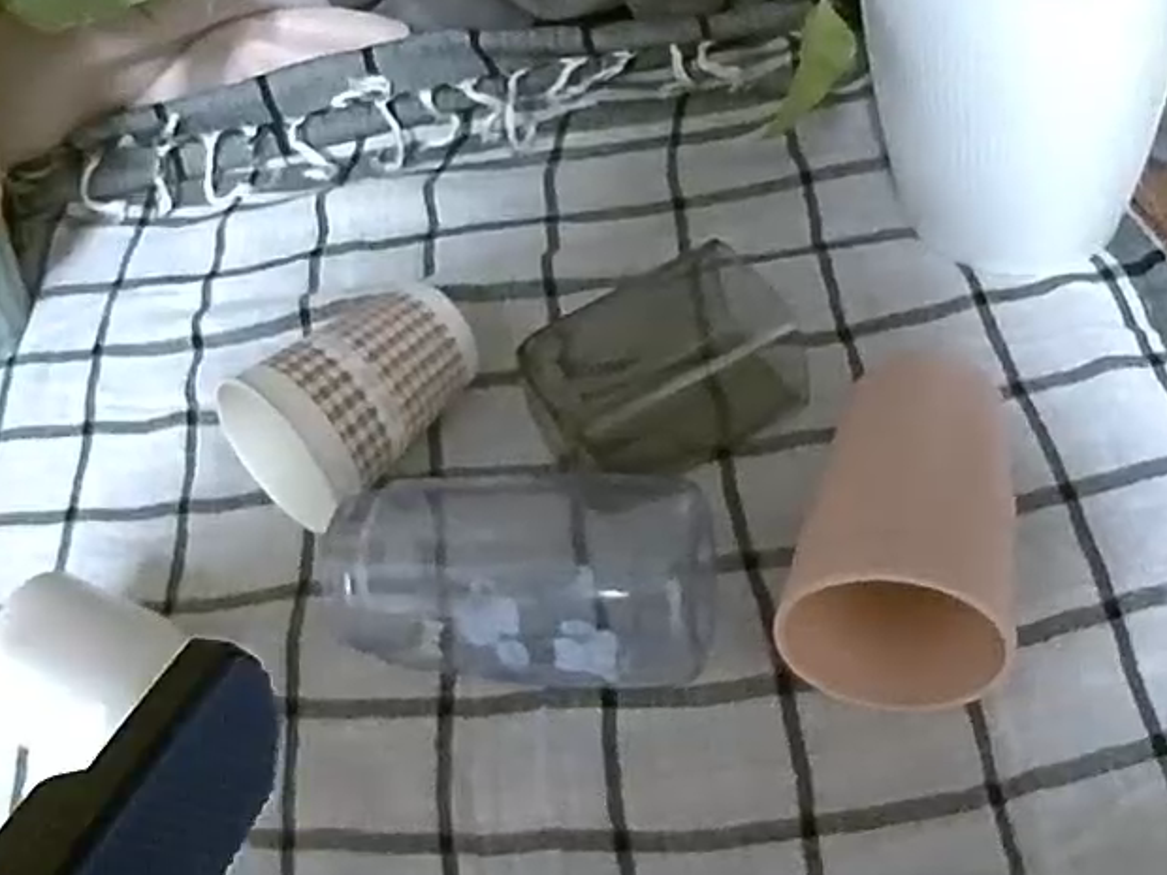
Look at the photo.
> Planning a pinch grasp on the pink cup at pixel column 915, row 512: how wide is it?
Roughly 66 mm.
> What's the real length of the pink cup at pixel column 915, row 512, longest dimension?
Estimated 123 mm.
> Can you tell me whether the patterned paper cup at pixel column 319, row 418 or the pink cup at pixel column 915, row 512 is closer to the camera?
The pink cup is nearer.
